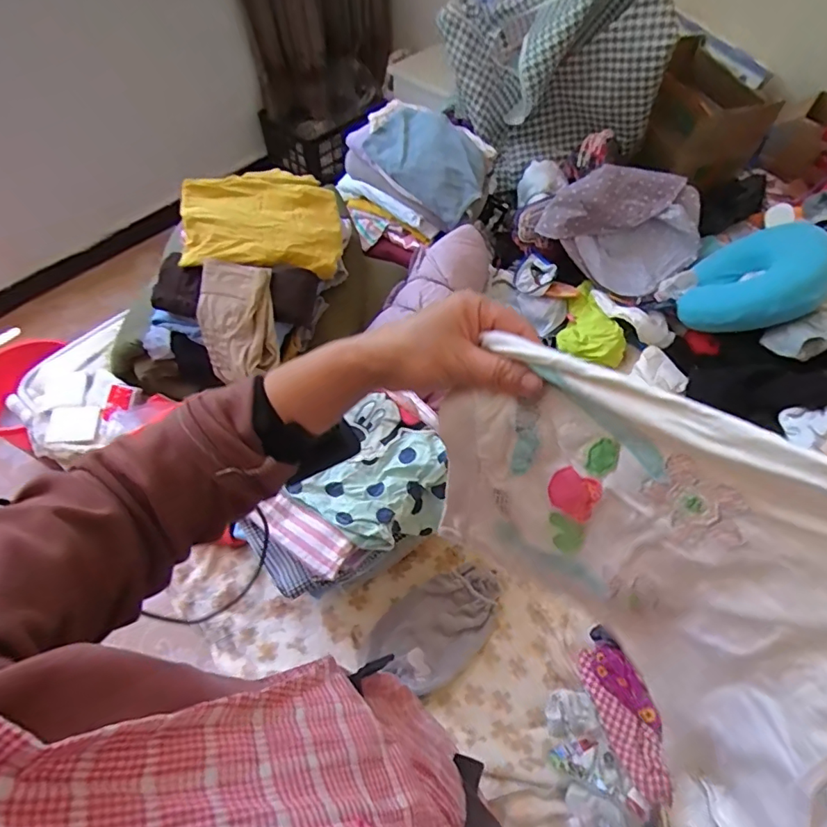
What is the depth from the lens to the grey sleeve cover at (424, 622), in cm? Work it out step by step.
Opposite edges: (491, 571), (398, 678)
Actual size parallel to the image plane ≈ 22.8 cm
Size in pixels = sqrt((491 - 398)^2 + (678 - 571)^2) = 142 px
Focal length ≈ 510 px
Distance = focal length * actual size / size in pixels = 510 * 22.8 / 142 = 81.9 cm
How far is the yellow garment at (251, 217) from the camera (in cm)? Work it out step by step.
Opposite edges: (179, 211), (342, 226)
Actual size parallel to the image plane ≈ 31.3 cm
Size in pixels = sqrt((342 - 179)^2 + (226 - 211)^2) = 164 px
Distance = focal length * actual size / size in pixels = 510 * 31.3 / 164 = 97.3 cm
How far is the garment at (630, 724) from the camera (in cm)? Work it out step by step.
Opposite edges: (595, 643), (666, 806)
Actual size parallel to the image plane ≈ 25.8 cm
Size in pixels = sqrt((666 - 595)^2 + (806 - 643)^2) = 178 px
Distance = focal length * actual size / size in pixels = 510 * 25.8 / 178 = 73.9 cm
